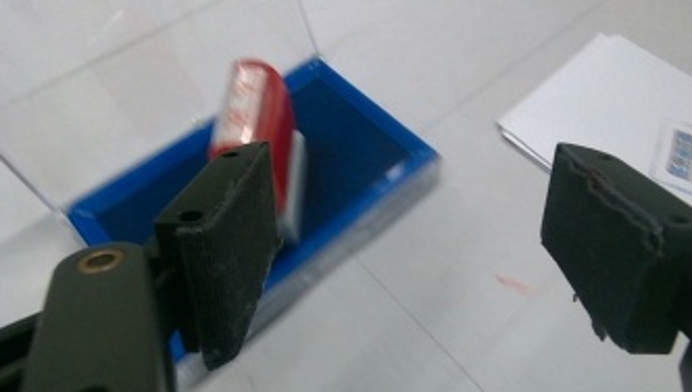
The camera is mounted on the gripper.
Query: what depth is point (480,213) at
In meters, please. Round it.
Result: 0.20 m
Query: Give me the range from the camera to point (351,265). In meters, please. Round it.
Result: 0.19 m
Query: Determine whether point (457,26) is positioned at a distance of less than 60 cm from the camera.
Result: yes
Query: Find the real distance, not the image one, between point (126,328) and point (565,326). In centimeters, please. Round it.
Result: 16 cm
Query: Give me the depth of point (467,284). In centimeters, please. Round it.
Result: 18 cm
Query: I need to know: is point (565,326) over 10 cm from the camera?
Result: yes
